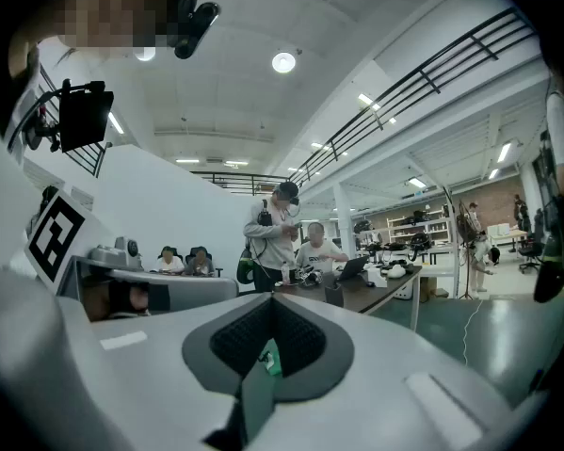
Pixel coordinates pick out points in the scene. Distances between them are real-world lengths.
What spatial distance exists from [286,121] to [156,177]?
449.9cm

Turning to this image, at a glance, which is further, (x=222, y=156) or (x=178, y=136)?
(x=222, y=156)

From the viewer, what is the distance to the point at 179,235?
253.4cm

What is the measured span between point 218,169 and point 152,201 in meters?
4.412

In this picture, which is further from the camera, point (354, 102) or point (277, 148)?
point (277, 148)

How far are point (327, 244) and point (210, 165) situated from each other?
254.37 inches

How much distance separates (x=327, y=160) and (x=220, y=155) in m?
4.838

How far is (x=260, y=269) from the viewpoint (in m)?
1.285

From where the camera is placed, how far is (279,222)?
1.381 metres

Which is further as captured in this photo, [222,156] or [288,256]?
[222,156]

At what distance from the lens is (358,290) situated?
86.7 centimetres

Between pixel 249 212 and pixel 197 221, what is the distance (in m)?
2.166

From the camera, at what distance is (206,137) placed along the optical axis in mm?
4700

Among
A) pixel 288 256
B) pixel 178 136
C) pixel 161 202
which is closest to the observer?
pixel 288 256

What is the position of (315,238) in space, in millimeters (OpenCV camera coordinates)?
(408, 159, 1681)

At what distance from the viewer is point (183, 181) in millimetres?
2769

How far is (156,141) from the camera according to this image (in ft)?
13.435

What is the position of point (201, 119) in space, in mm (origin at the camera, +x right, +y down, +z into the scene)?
(-2816, -3726, 3857)

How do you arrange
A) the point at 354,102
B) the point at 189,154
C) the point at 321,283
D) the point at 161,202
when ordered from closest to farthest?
the point at 321,283
the point at 161,202
the point at 354,102
the point at 189,154

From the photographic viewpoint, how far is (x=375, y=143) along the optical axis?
7.085 ft

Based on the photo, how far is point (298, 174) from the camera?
5.104 metres

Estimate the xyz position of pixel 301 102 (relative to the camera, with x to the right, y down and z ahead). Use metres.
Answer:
(0.642, -3.908, 3.645)

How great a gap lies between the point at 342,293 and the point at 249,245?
990 millimetres
